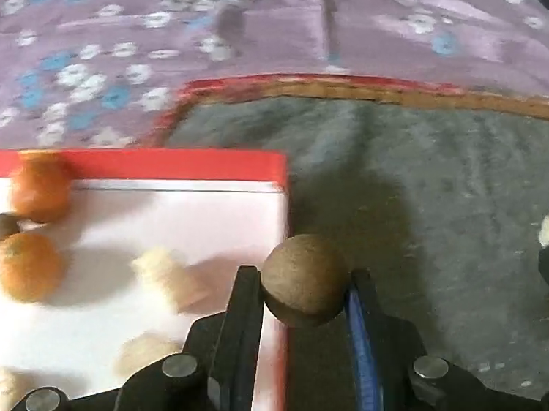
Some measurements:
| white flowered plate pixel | not found |
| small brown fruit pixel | (3, 227) |
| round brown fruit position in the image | (304, 281) |
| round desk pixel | not visible |
